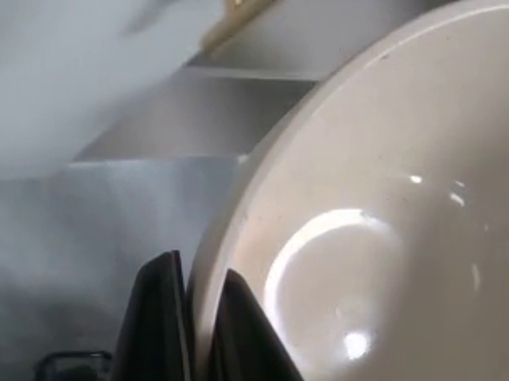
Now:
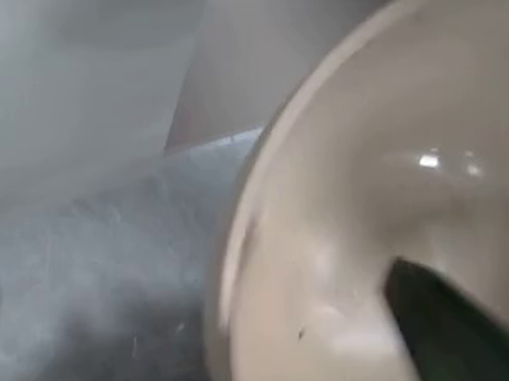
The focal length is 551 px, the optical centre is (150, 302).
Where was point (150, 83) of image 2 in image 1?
[104, 110]
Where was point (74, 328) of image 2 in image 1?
out of view
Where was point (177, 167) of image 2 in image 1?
[57, 174]
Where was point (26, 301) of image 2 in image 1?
out of view
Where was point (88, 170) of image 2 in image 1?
[5, 160]
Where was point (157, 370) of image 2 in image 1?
[13, 348]
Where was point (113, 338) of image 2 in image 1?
out of view
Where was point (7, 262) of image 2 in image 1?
out of view
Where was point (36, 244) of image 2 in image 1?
out of view
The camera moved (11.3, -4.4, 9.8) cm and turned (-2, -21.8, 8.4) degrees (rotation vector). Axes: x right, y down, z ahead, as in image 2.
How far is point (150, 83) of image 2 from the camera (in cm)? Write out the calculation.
In image 1: (104, 110)
Lens distortion: small
Without the rotation = (104, 110) rotated by (2, 21.8, -8.4) degrees = (288, 75)
Disparity in x = 288 − 150 = 138 px
Pixels from centre = 288 − 150 = 138 px
Depth = (focal length × move right − pixels from centre × move ahead) / disparity = (551 × 11.3 − 138 × 9.8) / 138 = (6226.3 − 1352.4) / 138 = 4873.9 / 138 = 35.3 cm
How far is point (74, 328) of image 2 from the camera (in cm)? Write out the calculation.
In image 1: out of view, so can't triangulate
Depth by eye ≈ 71.6 cm
